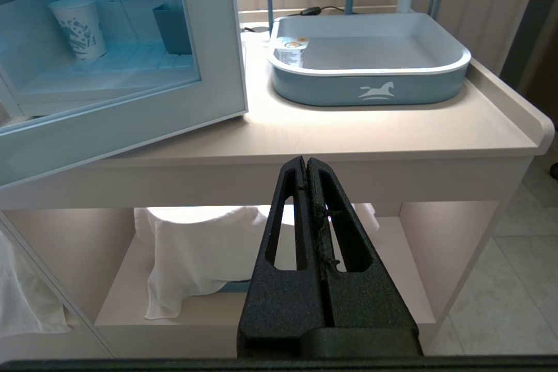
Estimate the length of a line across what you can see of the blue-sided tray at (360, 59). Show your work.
Real size ~ 32.5 cm
Opposite edges: (270, 62), (470, 56)
Apparent size = sqrt((470 - 270)**2 + (62 - 56)**2) = 200 px
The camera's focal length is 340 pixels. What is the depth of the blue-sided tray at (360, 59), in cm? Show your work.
Distance from the camera = focal length * real size / apparent size = 340 * 32.5 / 200 = 55.2 cm
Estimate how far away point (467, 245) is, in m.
0.629
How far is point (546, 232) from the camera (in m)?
1.446
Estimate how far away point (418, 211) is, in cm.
87.1
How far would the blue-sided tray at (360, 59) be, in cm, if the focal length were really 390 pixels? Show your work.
Distance from the camera = focal length * real size / apparent size = 390 * 32.5 / 200 = 63.4 cm
